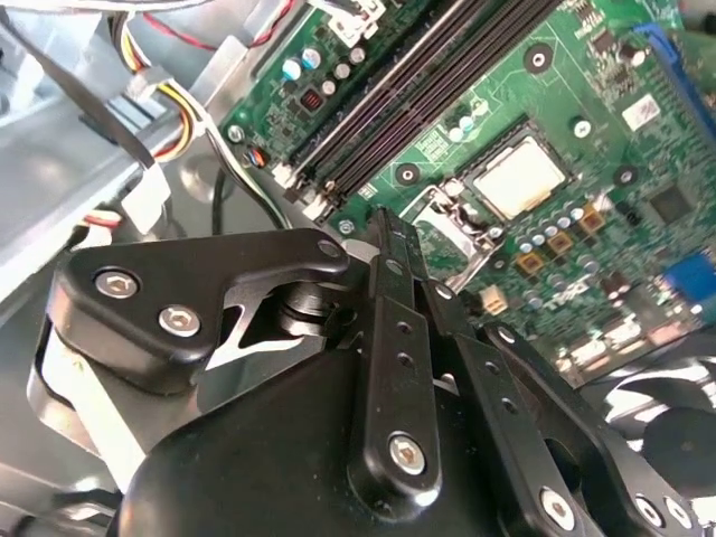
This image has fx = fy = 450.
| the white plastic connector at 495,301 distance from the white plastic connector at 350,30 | 6.2 inches. |
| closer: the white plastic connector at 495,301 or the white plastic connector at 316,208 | The white plastic connector at 316,208. |
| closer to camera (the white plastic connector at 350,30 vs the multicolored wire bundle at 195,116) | The white plastic connector. |
